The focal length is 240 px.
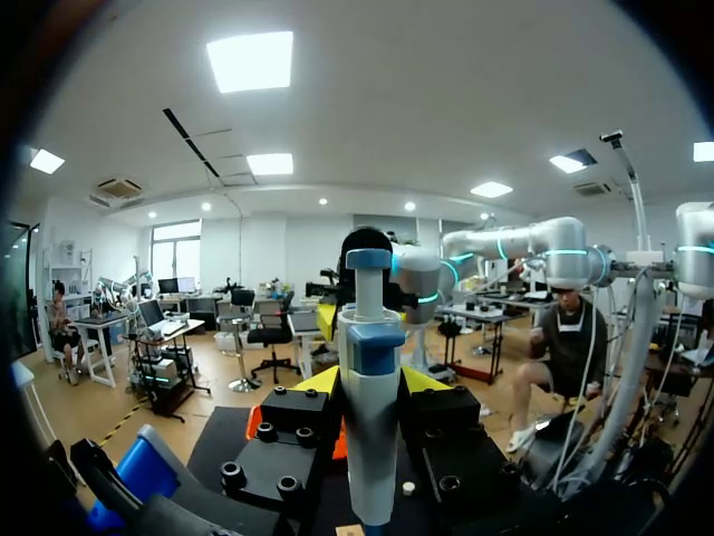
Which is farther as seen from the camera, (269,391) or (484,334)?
(484,334)

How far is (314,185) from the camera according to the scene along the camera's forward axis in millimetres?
3580

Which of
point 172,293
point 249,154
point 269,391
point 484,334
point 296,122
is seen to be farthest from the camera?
point 172,293

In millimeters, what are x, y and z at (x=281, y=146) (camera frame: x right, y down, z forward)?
(-1014, -1552, 2322)

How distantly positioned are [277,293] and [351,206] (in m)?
2.38

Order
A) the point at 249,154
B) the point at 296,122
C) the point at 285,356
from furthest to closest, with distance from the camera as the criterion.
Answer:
the point at 285,356 > the point at 249,154 > the point at 296,122

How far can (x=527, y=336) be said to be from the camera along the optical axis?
344.3cm

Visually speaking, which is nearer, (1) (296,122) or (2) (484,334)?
(1) (296,122)

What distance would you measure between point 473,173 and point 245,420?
3914mm

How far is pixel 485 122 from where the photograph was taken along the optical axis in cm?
179.6

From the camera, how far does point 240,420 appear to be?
53.4cm

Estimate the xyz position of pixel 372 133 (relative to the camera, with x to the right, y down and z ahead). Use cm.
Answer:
(3.8, -159.4, 223.3)

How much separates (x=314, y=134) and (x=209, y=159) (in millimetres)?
1403

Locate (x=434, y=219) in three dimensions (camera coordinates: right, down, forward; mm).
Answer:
(1796, -1642, 6146)

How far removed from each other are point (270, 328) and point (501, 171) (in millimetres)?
3863

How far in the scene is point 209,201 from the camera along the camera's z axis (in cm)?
344.1

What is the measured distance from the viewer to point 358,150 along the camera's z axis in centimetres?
262.0

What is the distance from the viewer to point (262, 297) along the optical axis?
3.79 metres

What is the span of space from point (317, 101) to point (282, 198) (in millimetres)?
2638

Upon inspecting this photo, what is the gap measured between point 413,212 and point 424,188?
141.8cm

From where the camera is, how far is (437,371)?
2.33m

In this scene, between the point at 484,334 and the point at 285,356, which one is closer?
the point at 285,356

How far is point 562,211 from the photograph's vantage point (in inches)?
175.75
